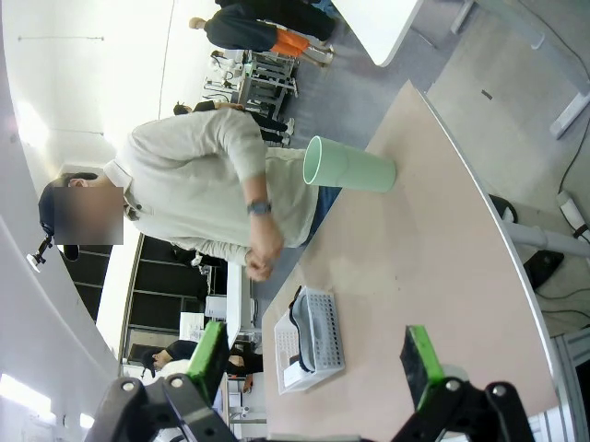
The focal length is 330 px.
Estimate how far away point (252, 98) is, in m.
4.976
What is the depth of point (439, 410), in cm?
7.9
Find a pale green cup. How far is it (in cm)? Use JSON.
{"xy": [350, 166], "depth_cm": 56.0}
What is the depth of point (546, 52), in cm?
99.9
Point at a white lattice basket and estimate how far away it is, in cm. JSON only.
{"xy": [324, 336], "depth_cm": 70.8}
